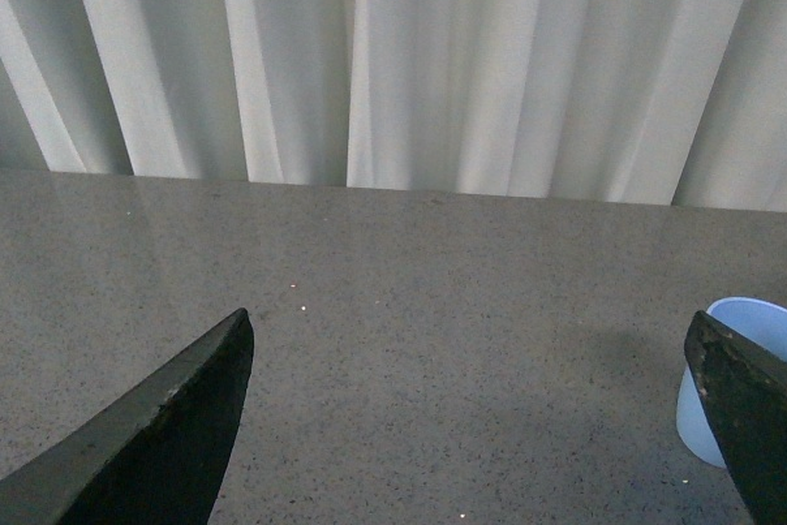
Prompt: Left or right: where is the light blue cup near (772, 326) relative to the jaws?
Response: right

Prompt: In this picture, how far from the camera is the light blue cup near (772, 326)?
Response: about 35.5cm

